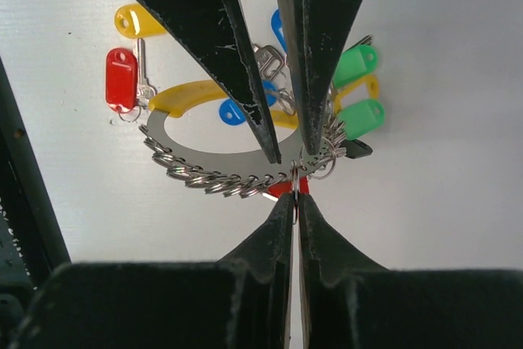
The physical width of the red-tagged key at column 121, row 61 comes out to 1 inch.
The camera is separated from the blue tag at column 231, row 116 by 10 inches.
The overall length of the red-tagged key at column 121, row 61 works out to 2 inches.
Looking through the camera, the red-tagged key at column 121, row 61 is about 10 inches away.
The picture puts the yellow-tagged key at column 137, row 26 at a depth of 9 inches.
